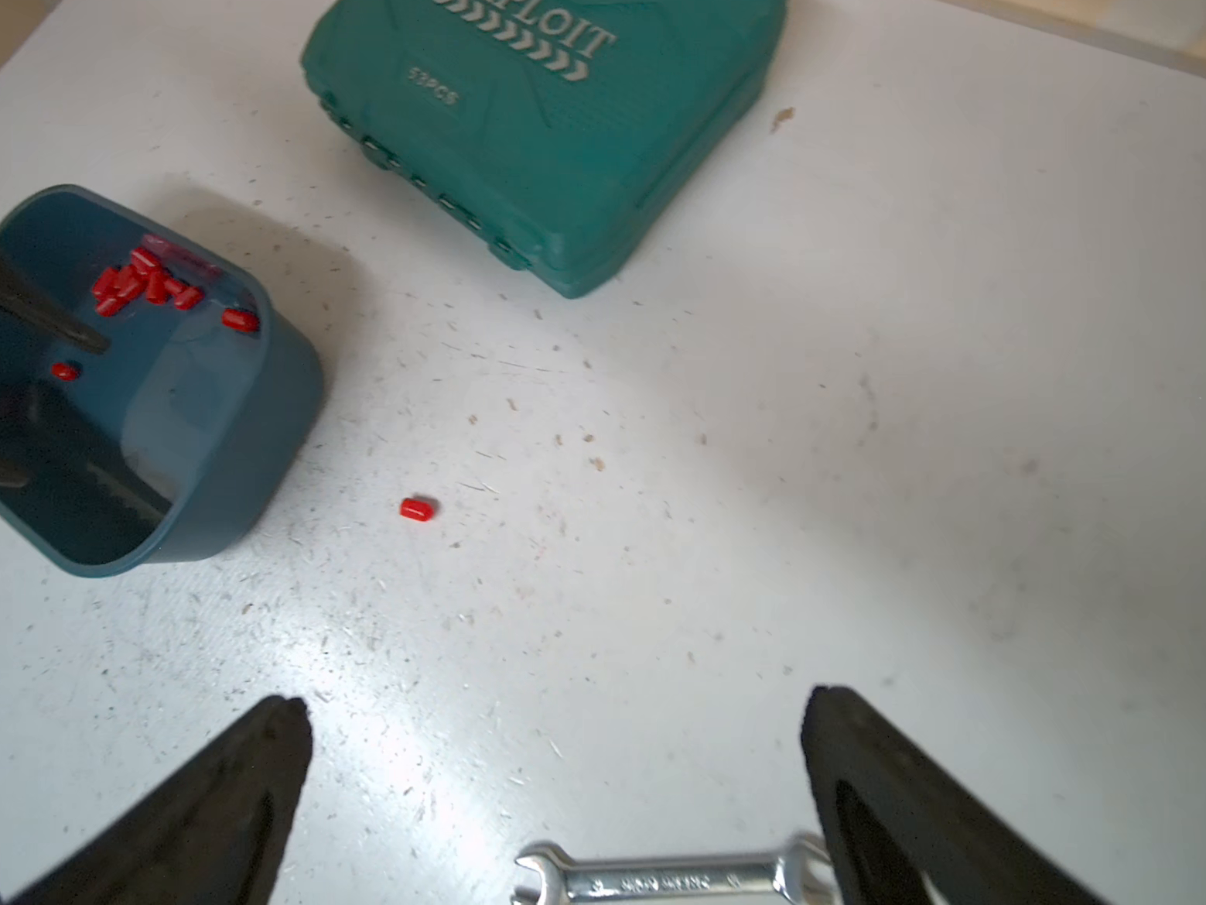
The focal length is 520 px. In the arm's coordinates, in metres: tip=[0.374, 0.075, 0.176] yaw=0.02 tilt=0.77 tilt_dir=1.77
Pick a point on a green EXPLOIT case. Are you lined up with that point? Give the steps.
Green EXPLOIT case: at (545, 97)
Going straight down, the gripper lands at: (605, 646)
Error right in the image ≈ -0.021 m
Error up in the image ≈ 0.262 m
Image right, in the arm's axes = (cos(yaw), sin(yaw)) = (cos(0.02), sin(0.02)) = (1.000, 0.020)
Image up, in the arm's axes = (-sin(yaw), cos(yaw)) = (-0.020, 1.000)
Move = error right × image right + error up × image up = -0.021 × (1.000, 0.020) + 0.262 × (-0.020, 1.000) = (-0.026, 0.262) m
Target = tip + move = (0.374, 0.075) + (-0.026, 0.262) = (0.348, 0.337) m
Length of the move = √((-0.026)² + 0.262²) = 0.263 m
Lined up (within 0.02 m)? 0.263 ≥ 0.02, so no
